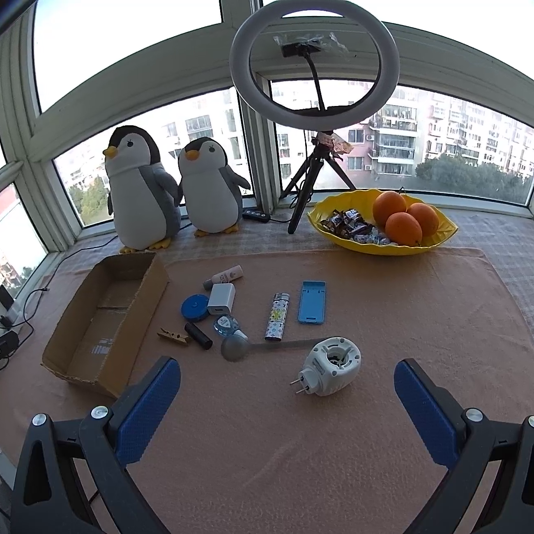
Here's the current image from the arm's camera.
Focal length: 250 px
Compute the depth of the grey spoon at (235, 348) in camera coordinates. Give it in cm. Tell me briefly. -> About 33.1 cm from the camera.
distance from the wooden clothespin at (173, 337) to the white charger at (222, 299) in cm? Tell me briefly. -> Somewhere around 9.5 cm.
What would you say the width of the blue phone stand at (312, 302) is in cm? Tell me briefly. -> 4.0 cm, roughly.
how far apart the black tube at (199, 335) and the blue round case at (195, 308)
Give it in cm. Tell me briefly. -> Close to 5.6 cm.
